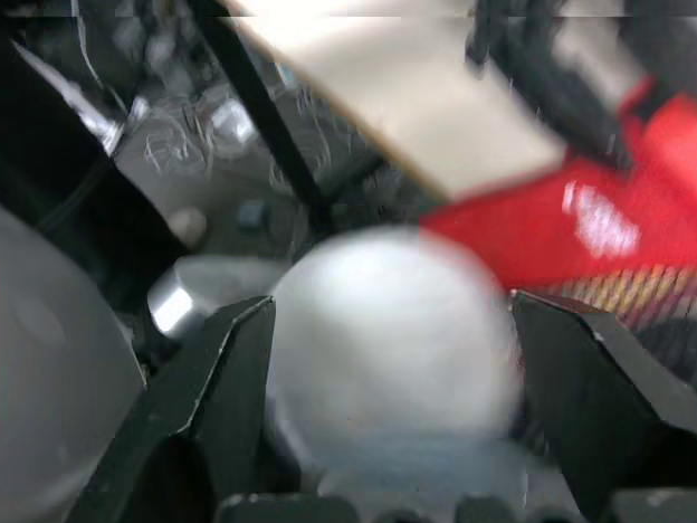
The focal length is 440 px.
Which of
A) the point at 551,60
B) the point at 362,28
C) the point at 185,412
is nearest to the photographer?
the point at 185,412

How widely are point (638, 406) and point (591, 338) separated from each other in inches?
0.54

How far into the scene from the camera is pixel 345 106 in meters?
0.301

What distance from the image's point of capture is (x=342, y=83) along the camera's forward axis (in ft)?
1.020

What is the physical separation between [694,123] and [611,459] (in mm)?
186

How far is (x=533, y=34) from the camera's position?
0.174 metres

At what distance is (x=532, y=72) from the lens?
0.553ft

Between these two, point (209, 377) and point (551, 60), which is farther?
point (551, 60)

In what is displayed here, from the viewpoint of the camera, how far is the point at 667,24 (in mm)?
186

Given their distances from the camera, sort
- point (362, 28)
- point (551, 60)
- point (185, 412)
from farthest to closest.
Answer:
point (362, 28) > point (551, 60) > point (185, 412)

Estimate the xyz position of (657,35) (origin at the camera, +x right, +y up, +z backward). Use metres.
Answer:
(0.134, 0.098, -0.190)

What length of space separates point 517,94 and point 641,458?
152 mm

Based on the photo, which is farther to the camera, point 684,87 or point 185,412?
point 684,87

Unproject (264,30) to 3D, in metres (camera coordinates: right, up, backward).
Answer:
(-0.069, 0.188, -0.354)

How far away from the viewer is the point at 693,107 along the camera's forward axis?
19.4 cm

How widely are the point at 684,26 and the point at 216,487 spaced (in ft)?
0.788

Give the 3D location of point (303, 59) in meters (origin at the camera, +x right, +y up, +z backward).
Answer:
(-0.034, 0.152, -0.329)

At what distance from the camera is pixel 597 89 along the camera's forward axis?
174mm

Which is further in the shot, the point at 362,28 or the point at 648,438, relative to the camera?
the point at 362,28

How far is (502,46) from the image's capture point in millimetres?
174

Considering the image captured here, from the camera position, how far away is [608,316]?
0.080 metres

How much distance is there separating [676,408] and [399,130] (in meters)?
0.245
